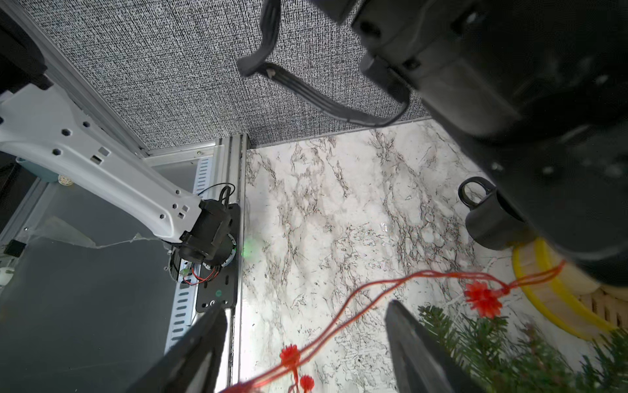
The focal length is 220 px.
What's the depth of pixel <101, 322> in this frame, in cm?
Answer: I'd say 41 cm.
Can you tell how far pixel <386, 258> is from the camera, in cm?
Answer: Roughly 42 cm.
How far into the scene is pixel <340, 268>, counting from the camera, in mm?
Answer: I'd say 419 mm.
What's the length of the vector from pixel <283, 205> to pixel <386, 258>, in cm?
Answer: Close to 24 cm.
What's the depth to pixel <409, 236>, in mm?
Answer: Approximately 442 mm.
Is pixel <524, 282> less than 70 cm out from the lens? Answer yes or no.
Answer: Yes.
